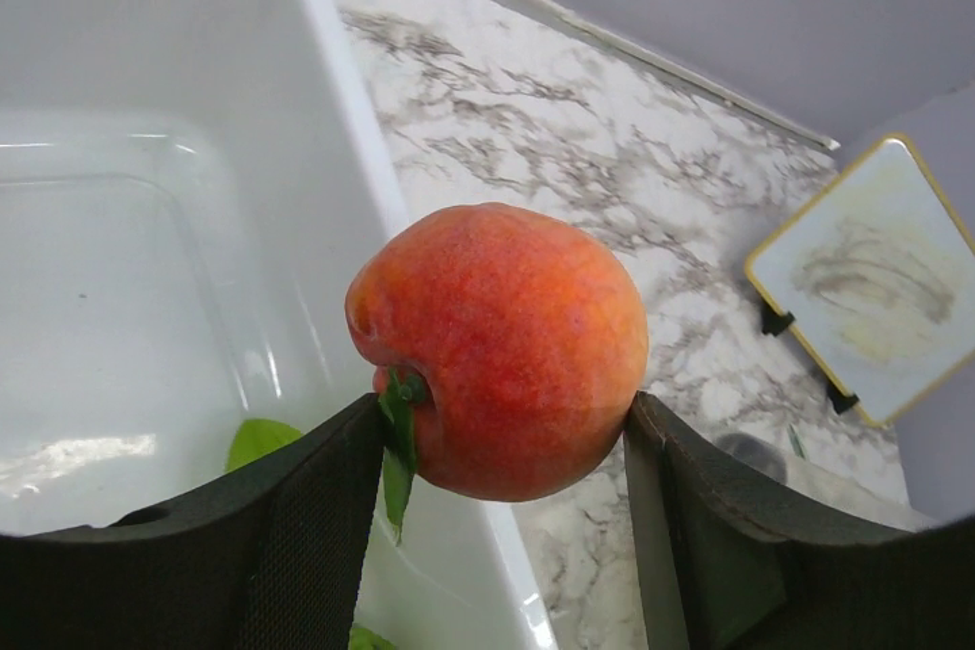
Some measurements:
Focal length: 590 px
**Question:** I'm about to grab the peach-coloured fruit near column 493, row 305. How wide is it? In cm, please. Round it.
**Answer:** The peach-coloured fruit near column 493, row 305: about 5 cm.

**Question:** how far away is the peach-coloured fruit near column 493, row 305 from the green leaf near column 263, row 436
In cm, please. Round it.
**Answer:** approx 24 cm

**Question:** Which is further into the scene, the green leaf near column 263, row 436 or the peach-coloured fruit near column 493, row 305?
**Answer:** The green leaf is the farther one.

